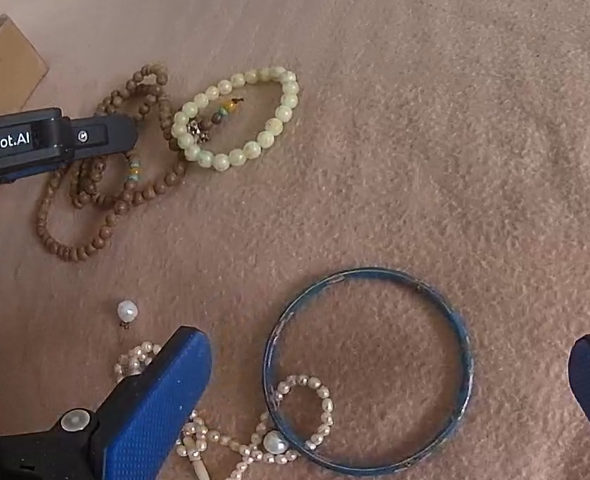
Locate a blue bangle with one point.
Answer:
(369,273)

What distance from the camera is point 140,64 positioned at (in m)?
0.255

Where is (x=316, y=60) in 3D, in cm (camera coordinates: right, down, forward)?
(0.8, -8.9, 20.2)

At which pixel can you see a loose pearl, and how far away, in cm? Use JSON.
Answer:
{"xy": [127, 311], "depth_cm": 17.3}

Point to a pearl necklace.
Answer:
(241,452)

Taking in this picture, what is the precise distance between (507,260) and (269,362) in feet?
0.293

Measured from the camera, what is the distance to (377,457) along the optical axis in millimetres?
126

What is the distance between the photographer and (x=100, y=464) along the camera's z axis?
66 millimetres

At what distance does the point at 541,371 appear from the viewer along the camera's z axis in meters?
0.117

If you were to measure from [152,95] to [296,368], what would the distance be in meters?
0.162

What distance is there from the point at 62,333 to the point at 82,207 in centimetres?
6.7

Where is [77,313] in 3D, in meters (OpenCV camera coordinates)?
(-0.107, 0.036, 0.189)

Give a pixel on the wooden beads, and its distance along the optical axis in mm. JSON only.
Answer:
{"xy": [100, 212], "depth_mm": 209}

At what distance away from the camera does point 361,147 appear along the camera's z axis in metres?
0.172

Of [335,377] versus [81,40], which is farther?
[81,40]

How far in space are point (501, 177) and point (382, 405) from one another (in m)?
0.093

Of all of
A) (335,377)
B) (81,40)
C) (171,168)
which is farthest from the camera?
(81,40)

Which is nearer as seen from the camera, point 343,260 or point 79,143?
point 343,260

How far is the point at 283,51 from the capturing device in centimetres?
21.3

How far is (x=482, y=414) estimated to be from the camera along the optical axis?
120mm

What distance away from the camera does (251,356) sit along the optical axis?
0.153 m
